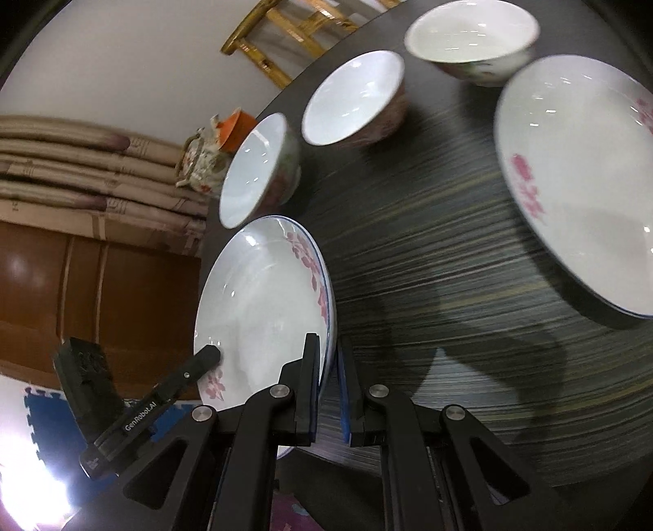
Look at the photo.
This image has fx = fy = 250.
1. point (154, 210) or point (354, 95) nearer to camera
Point (354, 95)
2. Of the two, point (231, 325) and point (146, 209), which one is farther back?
Point (146, 209)
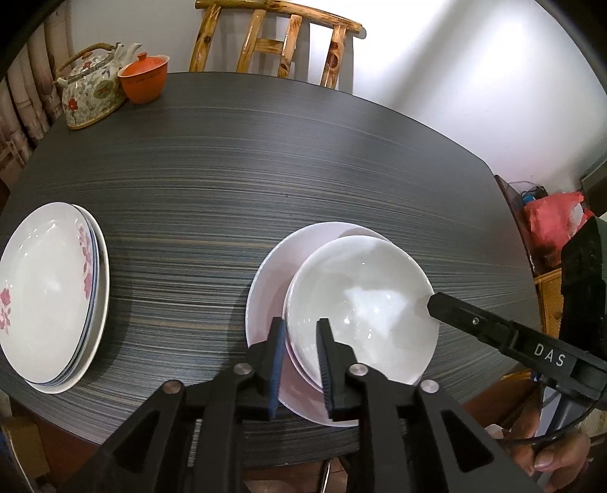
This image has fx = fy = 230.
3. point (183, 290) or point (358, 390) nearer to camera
Point (358, 390)
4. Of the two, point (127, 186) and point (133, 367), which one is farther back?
Point (127, 186)
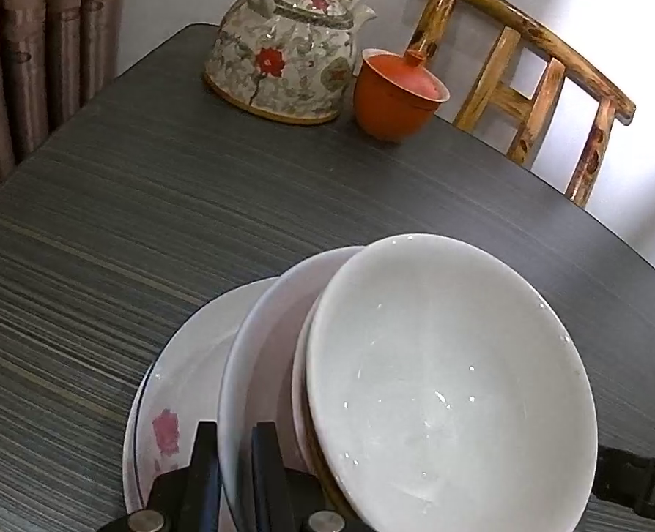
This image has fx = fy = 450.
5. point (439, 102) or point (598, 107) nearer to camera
Point (439, 102)
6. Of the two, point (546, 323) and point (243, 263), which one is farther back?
Point (243, 263)
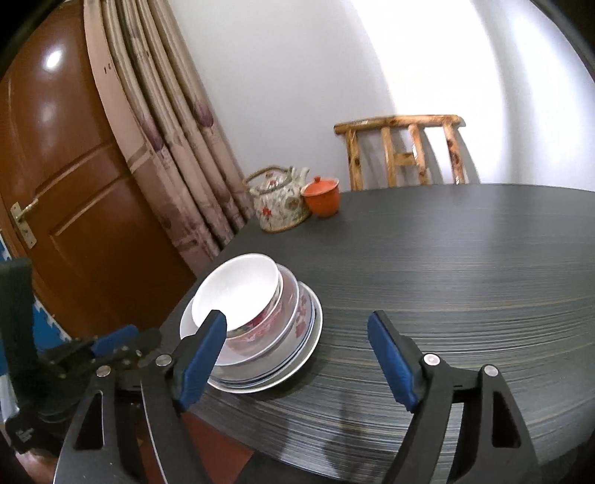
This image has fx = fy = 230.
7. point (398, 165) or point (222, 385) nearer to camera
Point (222, 385)
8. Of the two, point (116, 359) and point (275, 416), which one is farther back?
Point (275, 416)
